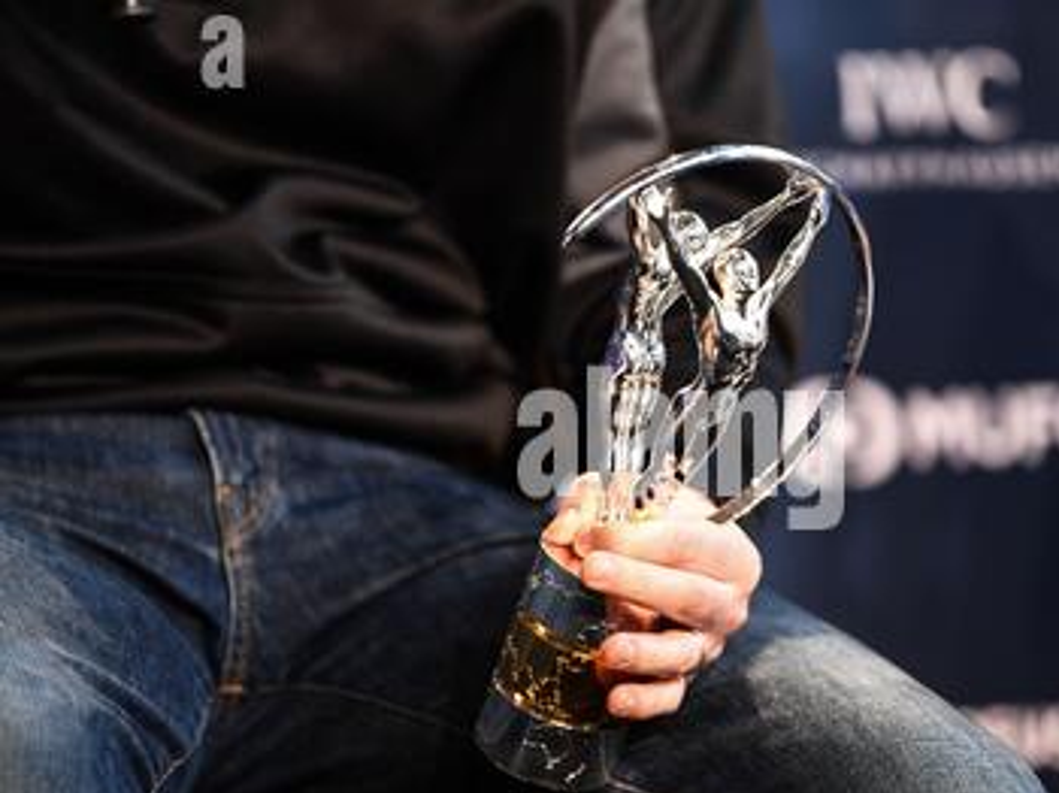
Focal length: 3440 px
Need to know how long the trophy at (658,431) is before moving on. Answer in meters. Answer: 0.29
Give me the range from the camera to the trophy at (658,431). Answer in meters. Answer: 1.49
